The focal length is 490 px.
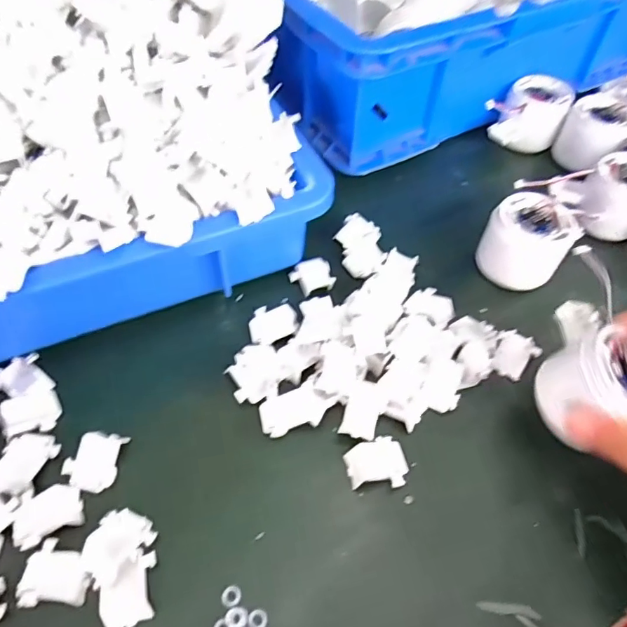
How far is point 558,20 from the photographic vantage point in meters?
0.438

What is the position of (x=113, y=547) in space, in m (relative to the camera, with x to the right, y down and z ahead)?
(-0.105, 0.123, 0.259)

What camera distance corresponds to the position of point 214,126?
0.328m

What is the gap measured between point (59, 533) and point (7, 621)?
4.3 centimetres

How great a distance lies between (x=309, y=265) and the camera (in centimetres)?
38.4

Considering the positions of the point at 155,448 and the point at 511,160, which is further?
the point at 511,160

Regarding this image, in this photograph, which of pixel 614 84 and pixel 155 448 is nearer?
pixel 155 448

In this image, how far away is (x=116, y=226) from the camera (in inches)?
11.22

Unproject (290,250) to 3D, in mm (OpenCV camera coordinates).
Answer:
(-17, -48, 372)

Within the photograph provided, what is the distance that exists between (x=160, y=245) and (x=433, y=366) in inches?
7.32

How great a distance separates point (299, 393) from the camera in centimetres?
31.8

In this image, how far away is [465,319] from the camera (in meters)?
0.352

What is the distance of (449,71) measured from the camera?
1.383 feet

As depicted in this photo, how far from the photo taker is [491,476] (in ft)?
1.100

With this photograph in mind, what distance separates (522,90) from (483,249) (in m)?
0.196

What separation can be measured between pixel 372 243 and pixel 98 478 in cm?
25.6

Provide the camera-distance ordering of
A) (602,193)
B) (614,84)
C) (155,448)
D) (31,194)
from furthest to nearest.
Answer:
(614,84) → (602,193) → (155,448) → (31,194)

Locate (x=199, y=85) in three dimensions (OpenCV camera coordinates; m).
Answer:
(-0.077, -0.153, 0.332)

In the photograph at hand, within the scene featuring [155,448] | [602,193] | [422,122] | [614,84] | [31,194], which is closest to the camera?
[31,194]

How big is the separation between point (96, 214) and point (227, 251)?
7.9cm

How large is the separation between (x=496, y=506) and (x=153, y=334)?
10.40 inches

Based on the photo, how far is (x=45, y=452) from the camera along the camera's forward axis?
0.963 ft

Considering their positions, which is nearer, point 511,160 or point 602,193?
point 602,193
